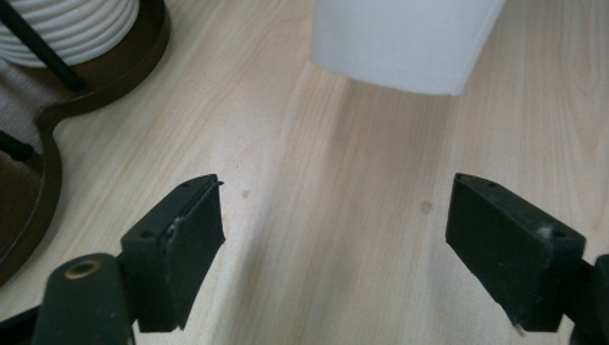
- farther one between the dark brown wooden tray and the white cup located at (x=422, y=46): The dark brown wooden tray
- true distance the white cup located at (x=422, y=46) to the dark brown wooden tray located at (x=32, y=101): 16.6 cm
